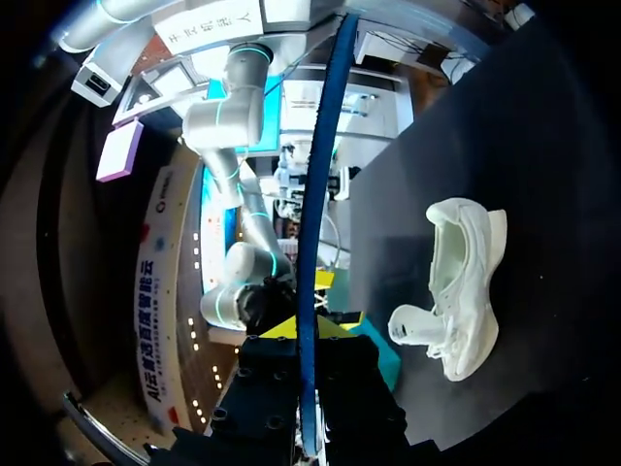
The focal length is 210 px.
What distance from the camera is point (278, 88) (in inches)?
52.71

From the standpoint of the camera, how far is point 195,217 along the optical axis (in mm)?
6234

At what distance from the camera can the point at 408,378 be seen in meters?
0.406

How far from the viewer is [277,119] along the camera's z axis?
55.35 inches

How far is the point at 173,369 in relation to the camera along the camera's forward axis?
434.2 cm

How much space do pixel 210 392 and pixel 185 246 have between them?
218.31 inches

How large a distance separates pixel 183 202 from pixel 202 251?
1907 millimetres

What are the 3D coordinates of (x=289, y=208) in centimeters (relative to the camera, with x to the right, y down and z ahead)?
(-28.7, -43.6, 300.6)

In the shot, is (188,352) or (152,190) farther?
(188,352)

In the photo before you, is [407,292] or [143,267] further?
[143,267]

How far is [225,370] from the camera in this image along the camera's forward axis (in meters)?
6.023

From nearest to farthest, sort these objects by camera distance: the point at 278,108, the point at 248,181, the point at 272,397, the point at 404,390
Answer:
the point at 272,397, the point at 404,390, the point at 248,181, the point at 278,108

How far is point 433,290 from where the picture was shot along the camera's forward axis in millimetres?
232

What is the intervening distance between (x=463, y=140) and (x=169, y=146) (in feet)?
21.830

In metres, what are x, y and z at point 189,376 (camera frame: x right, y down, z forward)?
(-4.077, 4.725, 4.935)

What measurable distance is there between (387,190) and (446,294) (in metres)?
0.486

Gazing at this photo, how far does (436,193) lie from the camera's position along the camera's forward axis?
372 millimetres

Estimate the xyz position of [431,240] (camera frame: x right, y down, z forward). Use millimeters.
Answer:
(270, 6, 397)

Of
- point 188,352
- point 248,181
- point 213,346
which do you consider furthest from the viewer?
point 213,346

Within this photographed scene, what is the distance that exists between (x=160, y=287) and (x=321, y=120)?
6.748m

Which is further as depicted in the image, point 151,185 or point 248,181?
point 151,185

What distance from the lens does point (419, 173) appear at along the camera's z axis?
1.410ft

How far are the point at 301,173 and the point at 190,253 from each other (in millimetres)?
4907
